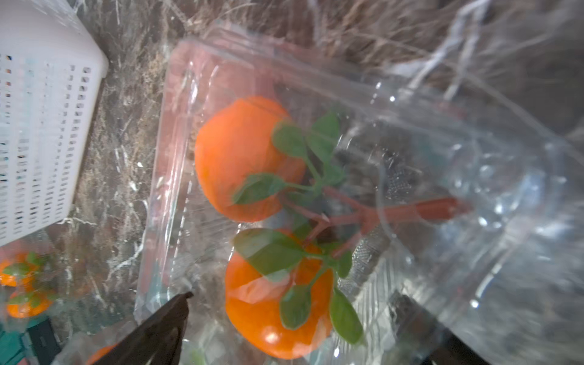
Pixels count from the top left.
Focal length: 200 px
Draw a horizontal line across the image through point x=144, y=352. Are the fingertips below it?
no
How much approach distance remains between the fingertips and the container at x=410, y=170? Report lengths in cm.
4.5 centimetres
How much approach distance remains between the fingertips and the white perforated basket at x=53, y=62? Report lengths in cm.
15.4 centimetres
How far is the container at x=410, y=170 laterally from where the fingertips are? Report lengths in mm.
67 millimetres right
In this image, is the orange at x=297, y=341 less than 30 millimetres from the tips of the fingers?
yes
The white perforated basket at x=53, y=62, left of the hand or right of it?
left
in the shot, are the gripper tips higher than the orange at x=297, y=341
yes
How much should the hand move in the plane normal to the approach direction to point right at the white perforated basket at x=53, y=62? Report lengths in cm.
22.1 centimetres left, 10.0 centimetres up
